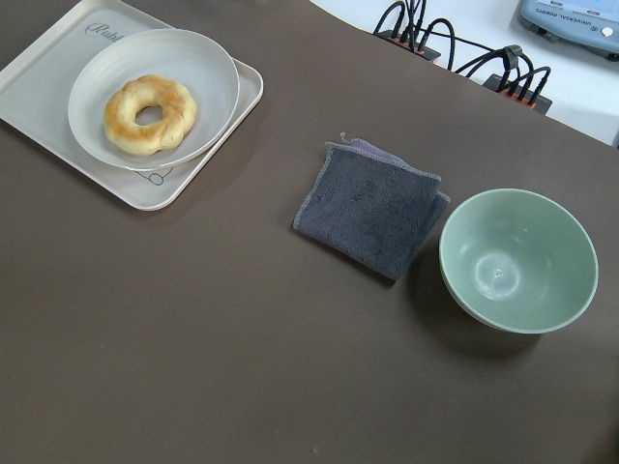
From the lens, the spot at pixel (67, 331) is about 44.2 cm away.
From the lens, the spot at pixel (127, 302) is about 45.0 cm away.
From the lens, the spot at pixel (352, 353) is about 42.0 cm away.
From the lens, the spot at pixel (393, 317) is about 43.1 cm away.
